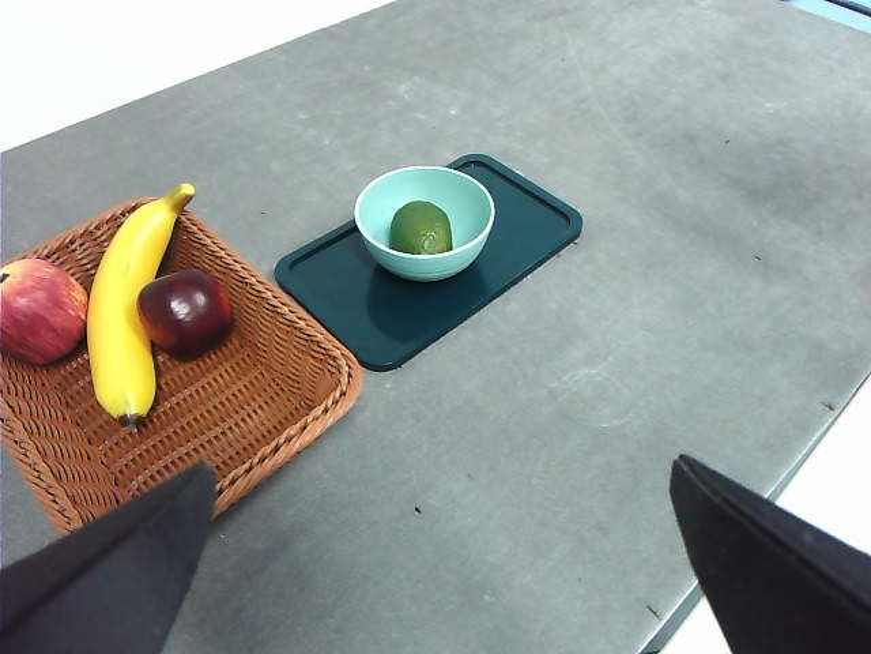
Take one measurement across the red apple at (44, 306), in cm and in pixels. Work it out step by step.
Physical size ≈ 7.5 cm
Edge pixels: (44, 260), (44, 364)
Size in the image = 364 − 260 = 104 px
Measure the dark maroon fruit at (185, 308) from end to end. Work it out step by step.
Physical size ≈ 5.9 cm
Edge pixels: (169, 276), (206, 350)
Size in the image = √((206 − 169)² + (350 − 276)²) = 83 px
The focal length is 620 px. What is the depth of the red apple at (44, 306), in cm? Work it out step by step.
Distance from the camera = focal length × physical size / size in the image = 620 × 7.5 / 104 = 44.7 cm
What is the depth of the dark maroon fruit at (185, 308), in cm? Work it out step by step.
Distance from the camera = focal length × physical size / size in the image = 620 × 5.9 / 83 = 44.1 cm
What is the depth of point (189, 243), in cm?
50.0
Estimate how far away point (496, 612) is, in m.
0.377
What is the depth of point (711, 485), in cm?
10.6
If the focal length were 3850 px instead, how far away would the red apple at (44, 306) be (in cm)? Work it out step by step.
Distance from the camera = focal length × physical size / size in the image = 3850 × 7.5 / 104 = 277.6 cm
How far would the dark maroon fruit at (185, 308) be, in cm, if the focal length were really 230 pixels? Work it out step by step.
Distance from the camera = focal length × physical size / size in the image = 230 × 5.9 / 83 = 16.3 cm
